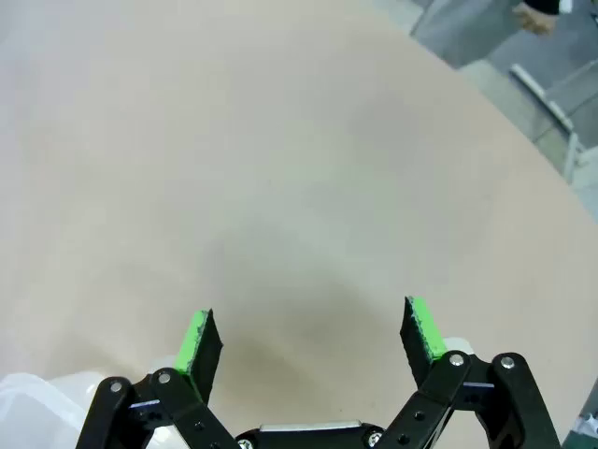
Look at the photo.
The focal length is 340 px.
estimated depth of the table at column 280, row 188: 25.1 cm.
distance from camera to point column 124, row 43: 24.8 cm.
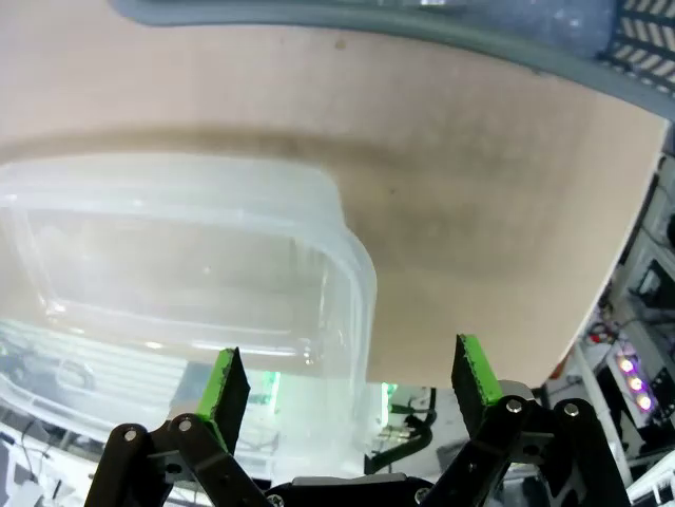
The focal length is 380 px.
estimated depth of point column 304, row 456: 36.4 cm.
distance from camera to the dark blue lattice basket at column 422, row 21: 16.6 cm.
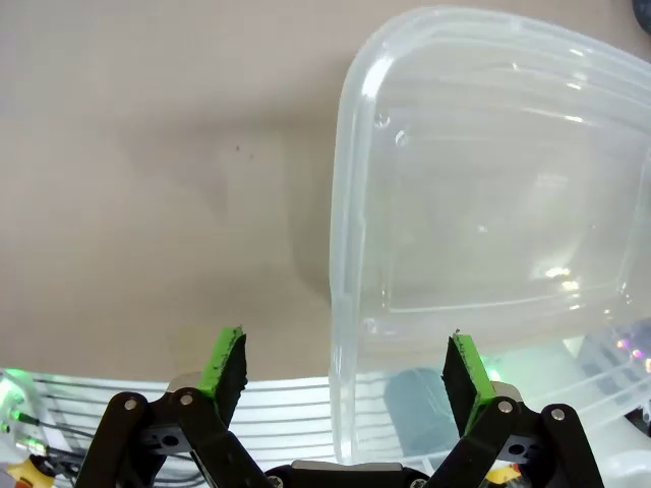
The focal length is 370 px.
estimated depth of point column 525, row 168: 20.9 cm.
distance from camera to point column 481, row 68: 18.2 cm.
